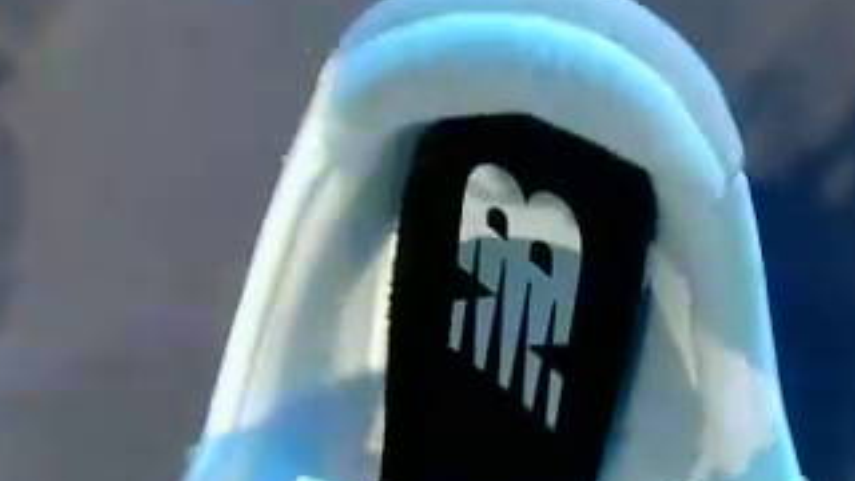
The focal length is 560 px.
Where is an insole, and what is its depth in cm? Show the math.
Location: (482, 330)
Edges: (391, 297), (634, 332)
Size in pixels = √((634 − 391)² + (332 − 297)²) = 246 px
Physical size ≈ 5.5 cm
Depth = focal length × physical size / size in pixels = 560 × 5.5 / 246 = 12.5 cm
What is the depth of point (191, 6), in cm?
15.3
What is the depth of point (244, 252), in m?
0.169
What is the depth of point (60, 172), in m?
0.161
